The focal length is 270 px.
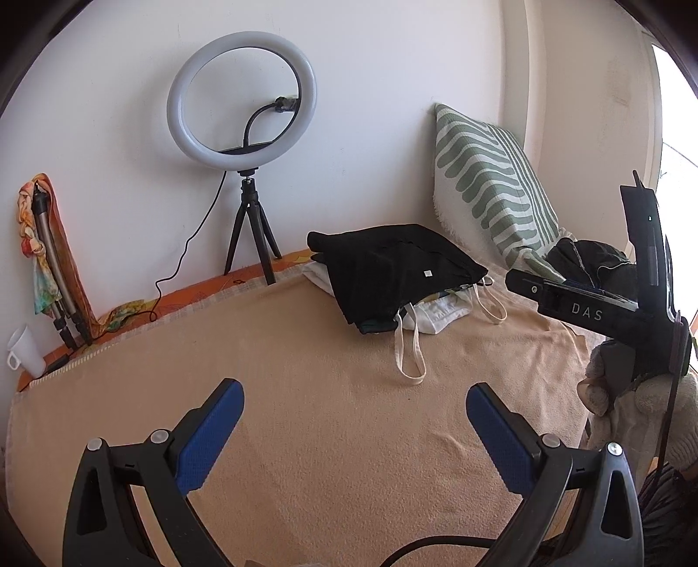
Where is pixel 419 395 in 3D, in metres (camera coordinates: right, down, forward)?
(0.077, 0.108, 0.287)

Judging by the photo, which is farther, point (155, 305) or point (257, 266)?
point (257, 266)

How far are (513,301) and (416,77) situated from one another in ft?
2.10

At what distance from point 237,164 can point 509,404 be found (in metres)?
0.53

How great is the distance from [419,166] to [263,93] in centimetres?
50.6

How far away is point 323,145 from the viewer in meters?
0.51

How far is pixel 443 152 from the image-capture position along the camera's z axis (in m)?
0.65

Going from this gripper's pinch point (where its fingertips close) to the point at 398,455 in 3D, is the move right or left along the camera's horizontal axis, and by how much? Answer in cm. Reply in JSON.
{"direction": "right", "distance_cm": 4.6}

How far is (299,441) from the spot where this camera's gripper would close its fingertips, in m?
0.16

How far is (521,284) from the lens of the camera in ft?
0.55

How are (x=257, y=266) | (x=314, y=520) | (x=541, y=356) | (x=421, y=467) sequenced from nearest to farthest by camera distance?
(x=314, y=520), (x=421, y=467), (x=541, y=356), (x=257, y=266)

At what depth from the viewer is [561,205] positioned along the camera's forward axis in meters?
1.09

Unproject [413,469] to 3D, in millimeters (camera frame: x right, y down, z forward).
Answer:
(58, 160, 215)

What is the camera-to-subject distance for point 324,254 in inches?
15.62

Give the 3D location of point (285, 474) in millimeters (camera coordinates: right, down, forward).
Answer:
(-64, 163, 209)

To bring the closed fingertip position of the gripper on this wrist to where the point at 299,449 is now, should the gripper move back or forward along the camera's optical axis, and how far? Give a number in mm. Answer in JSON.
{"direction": "forward", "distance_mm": 101}

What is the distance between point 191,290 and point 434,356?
0.46 metres

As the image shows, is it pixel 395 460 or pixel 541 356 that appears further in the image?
pixel 541 356

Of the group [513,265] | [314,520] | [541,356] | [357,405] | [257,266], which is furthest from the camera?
[513,265]

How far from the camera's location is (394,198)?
0.72m

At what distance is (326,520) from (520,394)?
0.871ft

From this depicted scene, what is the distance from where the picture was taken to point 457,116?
2.024 feet

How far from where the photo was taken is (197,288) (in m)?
0.48

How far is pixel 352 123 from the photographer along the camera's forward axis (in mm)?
521

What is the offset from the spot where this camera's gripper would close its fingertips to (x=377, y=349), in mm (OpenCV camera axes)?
(33, 28, 217)

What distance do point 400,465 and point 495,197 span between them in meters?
0.67

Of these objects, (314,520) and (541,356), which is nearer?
(314,520)
